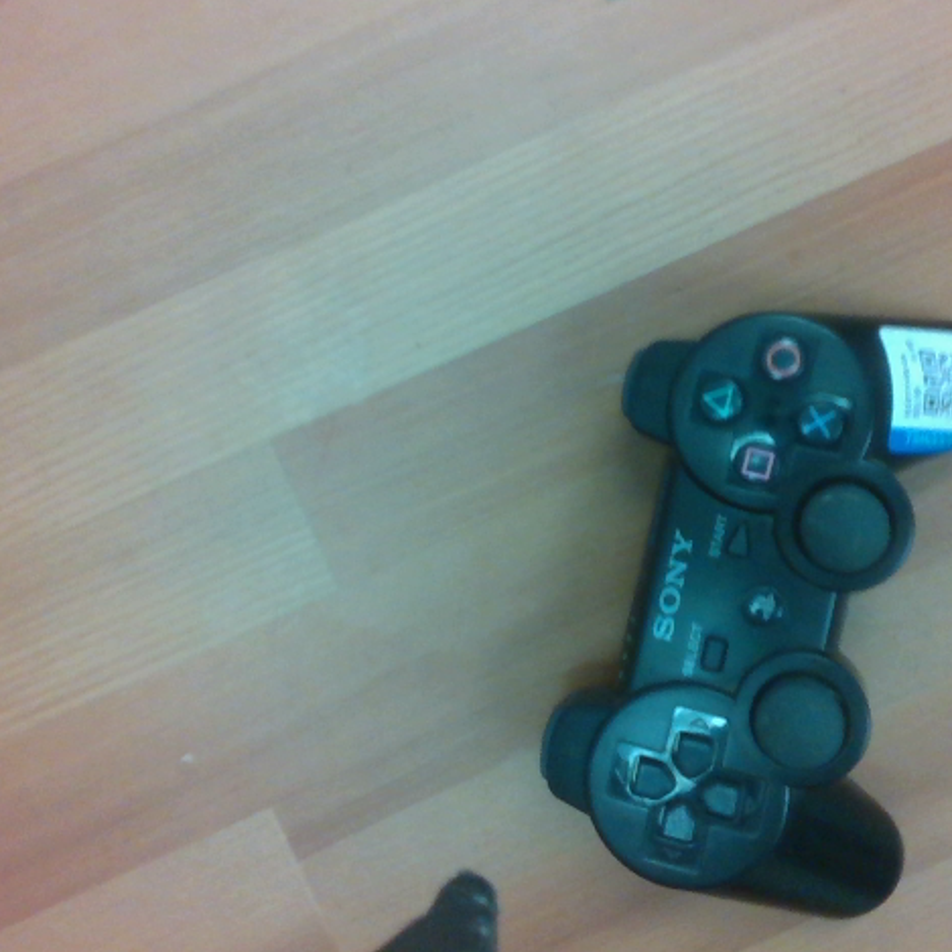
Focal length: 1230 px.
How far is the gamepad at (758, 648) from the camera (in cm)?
25.7
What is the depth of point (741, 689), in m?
0.255
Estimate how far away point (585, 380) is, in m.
0.300
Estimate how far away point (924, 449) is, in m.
0.270
